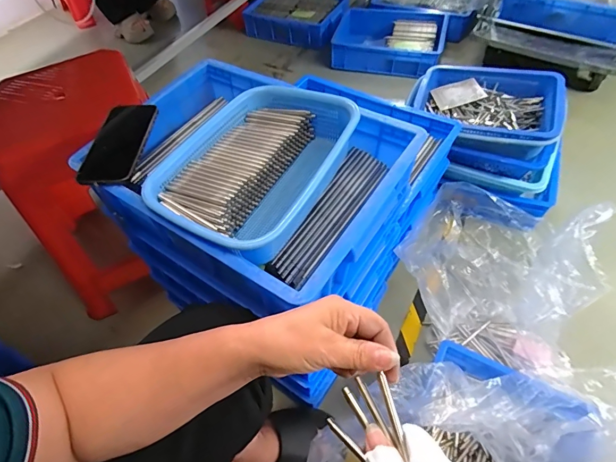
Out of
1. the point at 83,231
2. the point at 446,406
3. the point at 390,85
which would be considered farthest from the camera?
the point at 390,85

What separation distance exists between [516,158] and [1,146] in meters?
1.029

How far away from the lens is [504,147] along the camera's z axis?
88.3 cm

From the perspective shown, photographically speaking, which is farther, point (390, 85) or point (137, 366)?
point (390, 85)

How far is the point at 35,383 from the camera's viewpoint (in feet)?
0.999

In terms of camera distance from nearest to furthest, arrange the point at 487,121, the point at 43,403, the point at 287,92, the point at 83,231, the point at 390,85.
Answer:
the point at 43,403 < the point at 287,92 < the point at 487,121 < the point at 83,231 < the point at 390,85

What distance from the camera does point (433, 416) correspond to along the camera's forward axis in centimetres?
50.3

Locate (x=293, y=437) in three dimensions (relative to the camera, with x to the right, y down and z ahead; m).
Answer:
(-0.029, 0.365, 0.664)

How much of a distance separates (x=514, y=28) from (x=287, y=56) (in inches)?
32.49

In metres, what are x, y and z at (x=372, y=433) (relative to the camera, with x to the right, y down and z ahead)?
(0.048, 0.155, 0.293)

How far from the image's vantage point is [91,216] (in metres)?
1.086

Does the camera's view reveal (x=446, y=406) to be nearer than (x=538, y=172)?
Yes

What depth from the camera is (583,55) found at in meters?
1.232

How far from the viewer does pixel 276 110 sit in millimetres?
588

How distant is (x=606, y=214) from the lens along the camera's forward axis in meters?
0.727

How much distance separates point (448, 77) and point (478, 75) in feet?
0.229

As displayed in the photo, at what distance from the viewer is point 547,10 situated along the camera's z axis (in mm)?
1288

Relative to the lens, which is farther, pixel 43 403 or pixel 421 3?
pixel 421 3

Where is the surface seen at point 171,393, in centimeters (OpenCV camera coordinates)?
(-11.9, 14.0, 31.4)

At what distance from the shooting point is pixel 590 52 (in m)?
1.231

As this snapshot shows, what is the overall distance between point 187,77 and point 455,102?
2.190 feet

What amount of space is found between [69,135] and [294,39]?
1.274m

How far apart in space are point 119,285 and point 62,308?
0.254 metres
